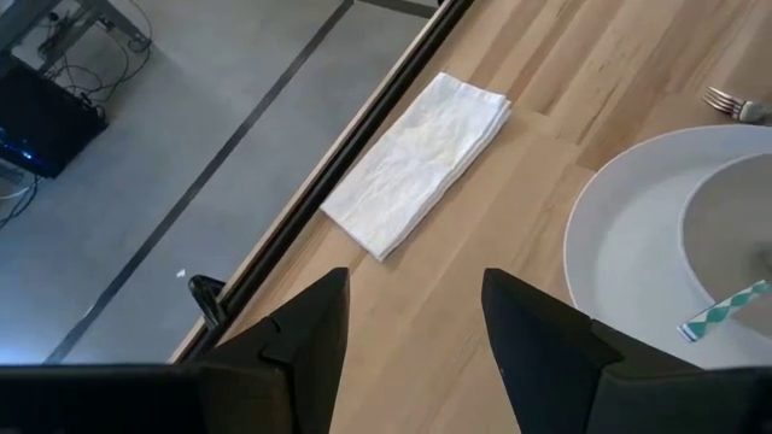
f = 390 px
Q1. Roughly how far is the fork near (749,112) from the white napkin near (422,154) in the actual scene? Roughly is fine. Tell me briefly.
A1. Around 33 cm, point to point.

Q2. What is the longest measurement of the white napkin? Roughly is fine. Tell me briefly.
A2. Approximately 24 cm.

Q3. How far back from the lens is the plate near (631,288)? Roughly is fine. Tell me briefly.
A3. 35 cm, roughly.

